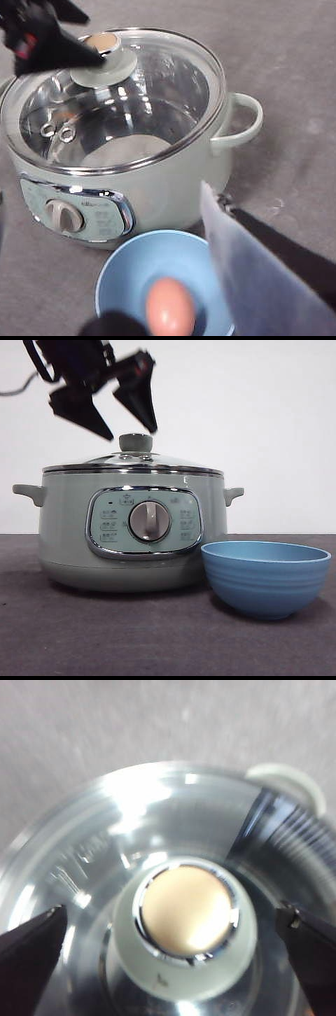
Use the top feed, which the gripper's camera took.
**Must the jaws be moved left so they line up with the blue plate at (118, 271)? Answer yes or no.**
no

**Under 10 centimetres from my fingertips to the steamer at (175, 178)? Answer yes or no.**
no

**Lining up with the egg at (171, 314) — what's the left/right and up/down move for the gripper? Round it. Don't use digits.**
right: five centimetres, down: twenty-one centimetres

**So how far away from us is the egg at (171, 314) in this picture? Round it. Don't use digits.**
thirty-six centimetres

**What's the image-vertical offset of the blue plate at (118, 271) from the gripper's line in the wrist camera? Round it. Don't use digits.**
down: twenty centimetres

